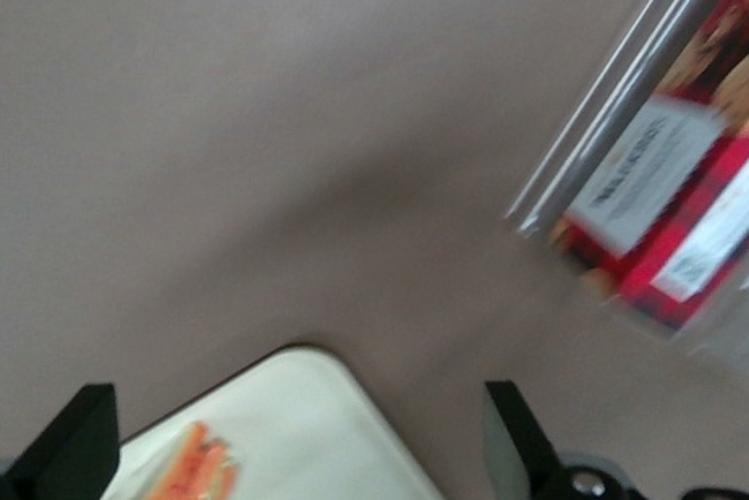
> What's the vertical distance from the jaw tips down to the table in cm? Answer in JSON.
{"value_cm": 22.7}
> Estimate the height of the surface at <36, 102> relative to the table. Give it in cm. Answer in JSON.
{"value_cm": 0.0}
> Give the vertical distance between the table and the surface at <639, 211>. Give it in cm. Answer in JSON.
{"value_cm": 9.1}
